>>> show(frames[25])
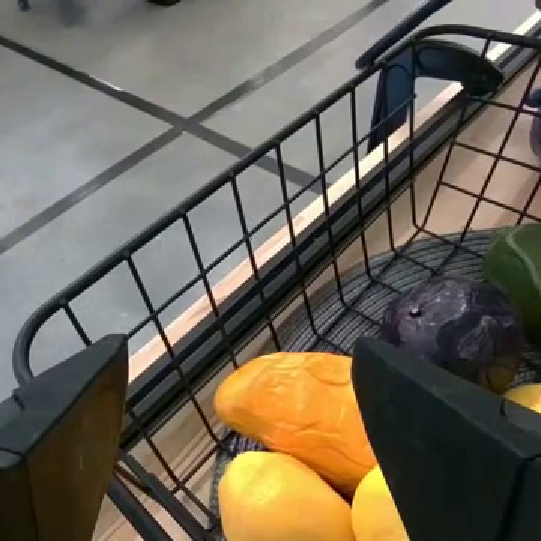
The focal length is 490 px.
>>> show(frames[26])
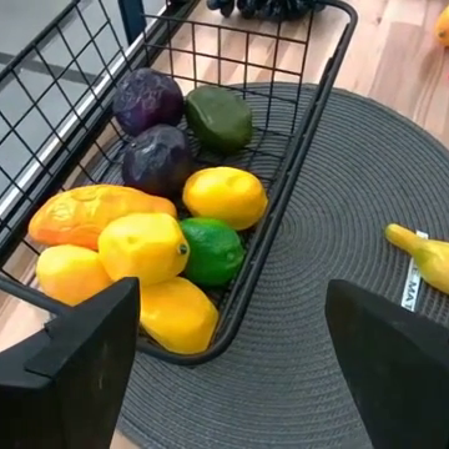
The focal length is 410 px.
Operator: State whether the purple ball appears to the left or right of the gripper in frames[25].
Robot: right
